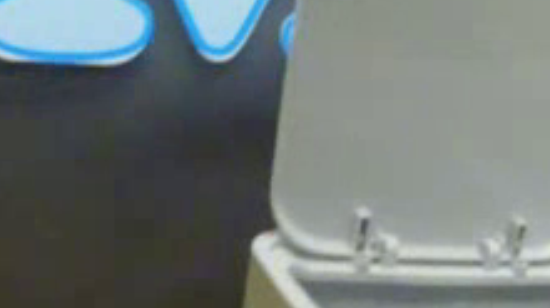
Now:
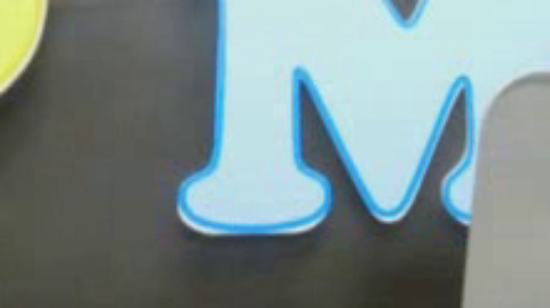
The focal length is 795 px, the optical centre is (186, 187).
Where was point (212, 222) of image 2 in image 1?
[14, 46]
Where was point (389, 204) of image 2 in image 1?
[218, 41]
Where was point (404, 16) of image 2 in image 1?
out of view
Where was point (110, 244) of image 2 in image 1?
out of view
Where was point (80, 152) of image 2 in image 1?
out of view
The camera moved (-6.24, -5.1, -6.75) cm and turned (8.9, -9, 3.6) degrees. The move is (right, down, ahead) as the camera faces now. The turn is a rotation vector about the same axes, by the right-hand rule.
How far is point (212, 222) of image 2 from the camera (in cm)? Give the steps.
Same point in image 1: (14, 46)
Lens distortion: too large to triangulate
Depth: about 69.3 cm
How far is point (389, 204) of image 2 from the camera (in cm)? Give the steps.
Same point in image 1: (218, 41)
Lens distortion: too large to triangulate
Depth: about 69.8 cm
